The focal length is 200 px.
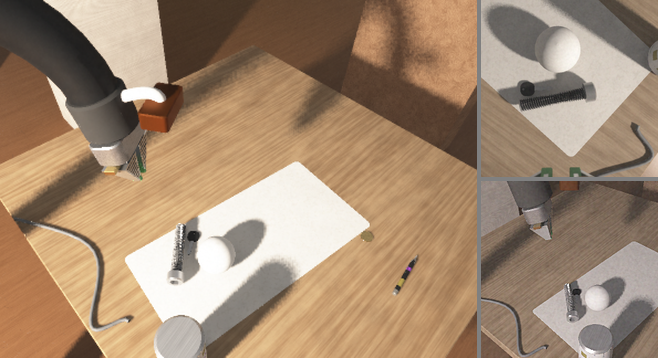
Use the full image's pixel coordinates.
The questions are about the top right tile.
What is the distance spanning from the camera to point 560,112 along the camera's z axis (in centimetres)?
33.3

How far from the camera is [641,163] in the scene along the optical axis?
13.23 inches

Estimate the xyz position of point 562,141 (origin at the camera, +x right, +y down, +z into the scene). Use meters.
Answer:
(-0.012, 0.086, 0.333)

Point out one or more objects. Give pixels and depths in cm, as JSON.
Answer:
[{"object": "ball", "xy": [557, 49], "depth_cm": 26.8}, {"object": "bolt", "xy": [573, 95], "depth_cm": 31.2}, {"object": "key", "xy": [532, 88], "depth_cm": 32.7}]

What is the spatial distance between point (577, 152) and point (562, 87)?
0.110m

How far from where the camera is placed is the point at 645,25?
1.133 feet

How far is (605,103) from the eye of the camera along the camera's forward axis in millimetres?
339

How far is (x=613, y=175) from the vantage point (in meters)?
0.338

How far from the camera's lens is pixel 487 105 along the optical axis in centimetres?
32.6

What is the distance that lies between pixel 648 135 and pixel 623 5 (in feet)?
0.723

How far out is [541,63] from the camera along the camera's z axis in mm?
290

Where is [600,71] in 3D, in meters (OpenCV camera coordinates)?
(0.051, -0.027, 0.339)

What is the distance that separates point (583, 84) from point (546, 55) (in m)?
0.076

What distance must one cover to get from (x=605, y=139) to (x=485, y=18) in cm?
27.7

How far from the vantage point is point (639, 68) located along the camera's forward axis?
0.343m
